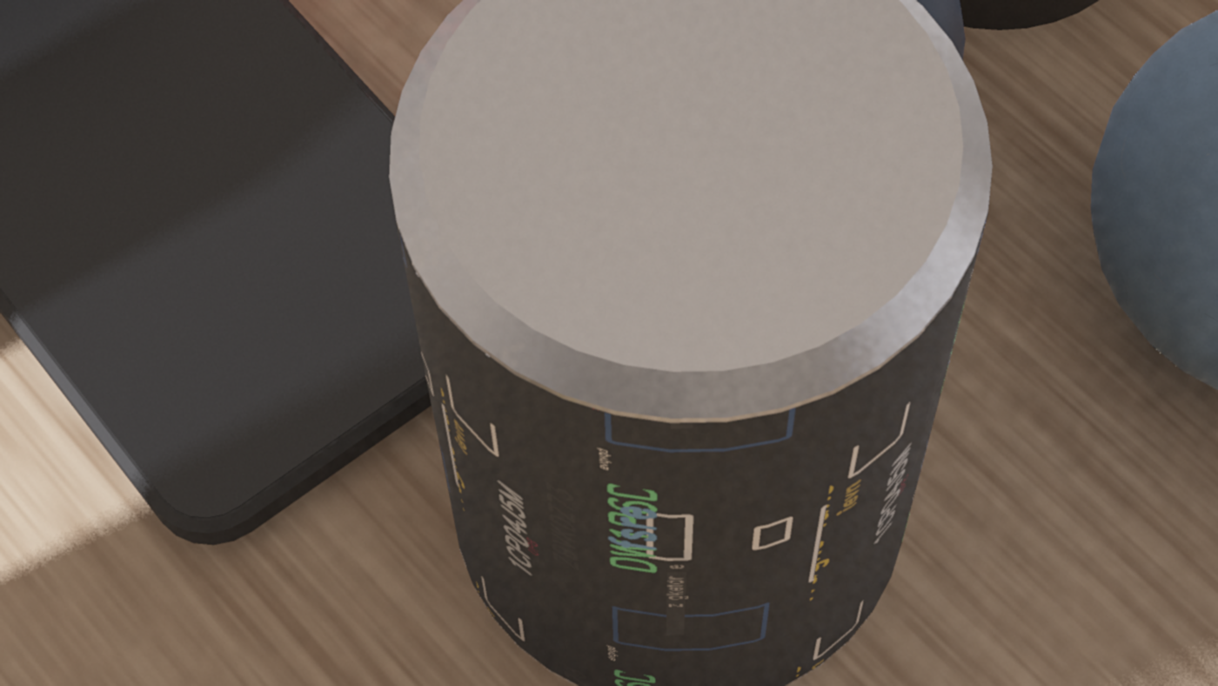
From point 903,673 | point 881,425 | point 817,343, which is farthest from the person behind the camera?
point 903,673

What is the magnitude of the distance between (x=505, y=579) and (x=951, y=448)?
0.087 meters

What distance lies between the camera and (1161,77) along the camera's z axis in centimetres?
33.6

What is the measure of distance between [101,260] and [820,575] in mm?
145

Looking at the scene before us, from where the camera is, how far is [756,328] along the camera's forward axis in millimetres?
250

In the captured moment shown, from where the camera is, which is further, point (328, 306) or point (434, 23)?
point (434, 23)

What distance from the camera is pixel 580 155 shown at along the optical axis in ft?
0.858

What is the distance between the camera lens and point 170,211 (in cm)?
37.9

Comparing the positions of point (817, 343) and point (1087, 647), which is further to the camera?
point (1087, 647)

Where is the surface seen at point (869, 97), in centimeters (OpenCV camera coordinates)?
(3.2, -3.0, 26.5)

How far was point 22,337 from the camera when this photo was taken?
0.370 meters

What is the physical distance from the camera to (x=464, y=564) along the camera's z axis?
0.355 m

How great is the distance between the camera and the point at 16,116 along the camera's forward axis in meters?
0.389

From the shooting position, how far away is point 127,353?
36.5cm

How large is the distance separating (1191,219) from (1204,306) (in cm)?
1.4

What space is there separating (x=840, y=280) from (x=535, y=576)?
7.8 cm

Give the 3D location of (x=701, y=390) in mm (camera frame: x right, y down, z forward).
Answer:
(11, 5, 248)

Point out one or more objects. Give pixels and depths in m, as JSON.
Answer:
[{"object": "can", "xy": [686, 315], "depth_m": 0.251}]
